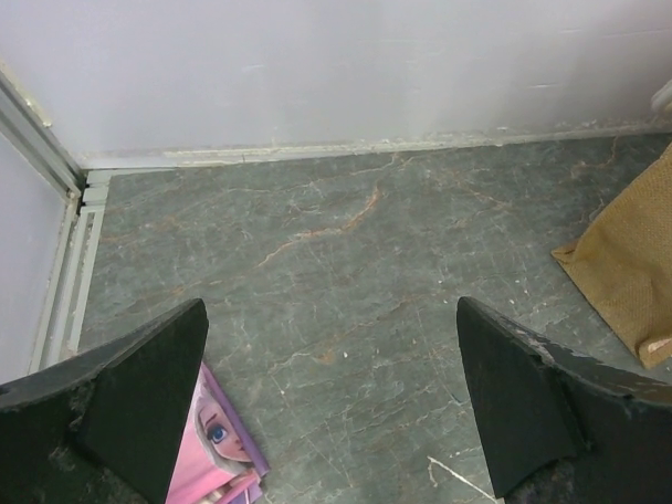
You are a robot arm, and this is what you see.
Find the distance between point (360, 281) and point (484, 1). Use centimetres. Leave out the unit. 30.7
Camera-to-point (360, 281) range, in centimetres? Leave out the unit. 48.2
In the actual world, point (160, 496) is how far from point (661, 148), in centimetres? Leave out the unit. 69.8
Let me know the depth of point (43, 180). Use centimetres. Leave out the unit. 50.9
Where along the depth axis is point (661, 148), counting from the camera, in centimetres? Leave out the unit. 57.2
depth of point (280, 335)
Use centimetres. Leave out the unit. 45.3
